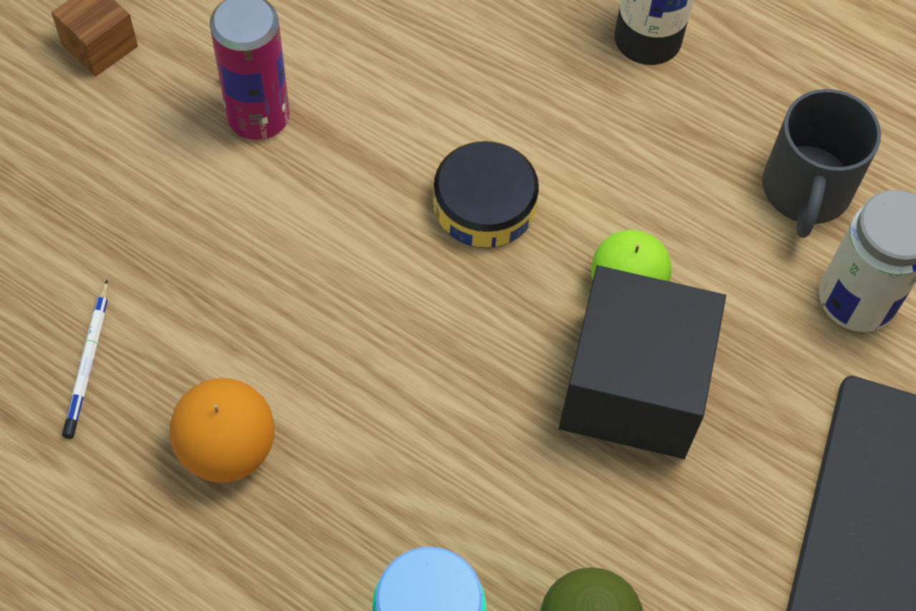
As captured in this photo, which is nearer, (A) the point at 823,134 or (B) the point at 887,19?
(A) the point at 823,134

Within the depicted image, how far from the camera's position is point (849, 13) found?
4.478ft

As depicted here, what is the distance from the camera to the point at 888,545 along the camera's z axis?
113.0 cm

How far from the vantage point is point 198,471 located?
110.8 centimetres

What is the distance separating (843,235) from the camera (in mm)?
1262

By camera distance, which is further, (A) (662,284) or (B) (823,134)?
(B) (823,134)

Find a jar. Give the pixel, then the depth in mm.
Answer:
(873, 264), 1130 mm

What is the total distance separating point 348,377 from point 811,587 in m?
0.380

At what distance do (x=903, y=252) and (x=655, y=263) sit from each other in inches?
7.27

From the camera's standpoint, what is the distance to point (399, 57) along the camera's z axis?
1328 millimetres

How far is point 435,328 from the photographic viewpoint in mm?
1212

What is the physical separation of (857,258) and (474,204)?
0.299m

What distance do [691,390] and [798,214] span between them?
234mm

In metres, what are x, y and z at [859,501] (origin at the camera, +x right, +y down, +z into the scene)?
(0.300, 0.146, 1.144)

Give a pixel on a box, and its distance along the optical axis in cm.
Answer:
(643, 362), 111.0 cm

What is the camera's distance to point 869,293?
116.1cm

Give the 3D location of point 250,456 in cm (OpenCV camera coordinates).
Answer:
(-14.9, 10.9, 110.6)

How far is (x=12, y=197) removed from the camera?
49.36 inches

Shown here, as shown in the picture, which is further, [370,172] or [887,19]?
[887,19]
